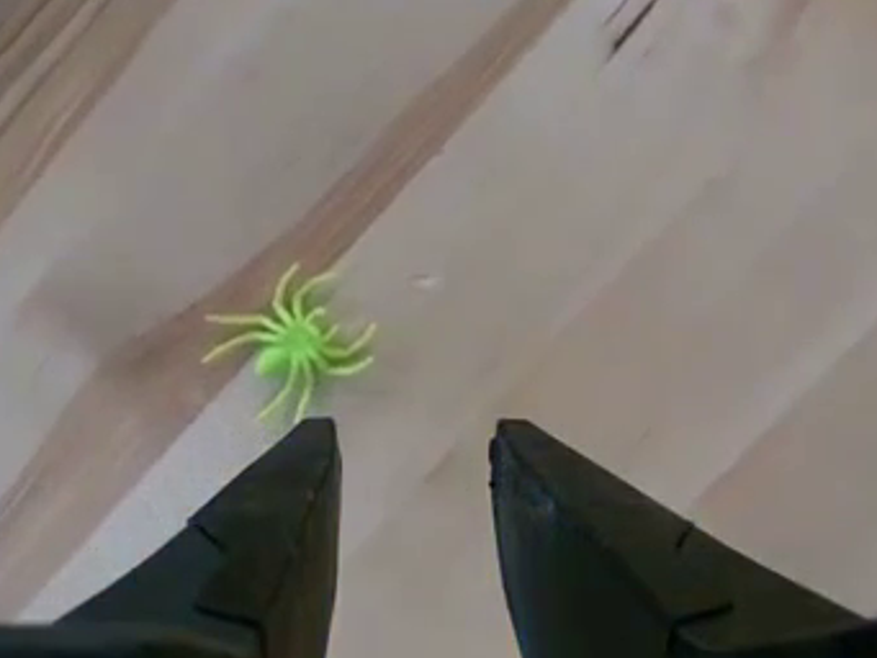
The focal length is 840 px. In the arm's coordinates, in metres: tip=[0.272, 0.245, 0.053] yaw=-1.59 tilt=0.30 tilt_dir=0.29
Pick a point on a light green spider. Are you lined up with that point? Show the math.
Light green spider: pixel (299, 353)
Where the gripper would land: (427, 390)
Gap right in the image ~ -0.025 m
Gap up in the image ~ 0.008 m
Image right, in the arm's axes = (cos(yaw), sin(yaw)) = (cos(-1.59), sin(-1.59)) = (-0.019, -1.000)
Image up, in the arm's axes = (-sin(yaw), cos(yaw)) = (1.000, -0.019)
Move = gap right * image right + gap up * image up = -0.025 * (-0.019, -1.000) + 0.008 * (1.000, -0.019) = (0.008, 0.025) m
Goal = tip + move = (0.272, 0.245) + (0.008, 0.025) = (0.280, 0.270) m
Length of the move = sqrt(0.008**2 + 0.025**2) = 0.026 m
Lined up (within 0.02 m)? 0.026 >= 0.02, so no
